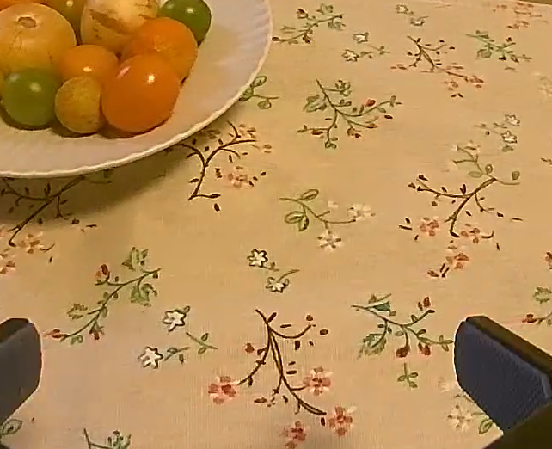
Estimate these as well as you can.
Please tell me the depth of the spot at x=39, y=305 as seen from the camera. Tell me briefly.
That's 25.5 centimeters.
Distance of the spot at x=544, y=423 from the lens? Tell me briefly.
Roughly 7.3 centimeters from the viewpoint.
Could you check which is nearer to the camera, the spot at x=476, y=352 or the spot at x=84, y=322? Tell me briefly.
the spot at x=476, y=352
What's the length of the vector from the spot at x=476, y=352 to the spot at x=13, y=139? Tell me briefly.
Somewhere around 23.1 centimeters.
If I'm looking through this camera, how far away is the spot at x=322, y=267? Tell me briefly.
27.1 centimeters or so.
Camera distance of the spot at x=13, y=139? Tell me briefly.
Maybe 27.5 centimeters.
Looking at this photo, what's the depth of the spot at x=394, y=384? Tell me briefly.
It's 23.9 centimeters away.
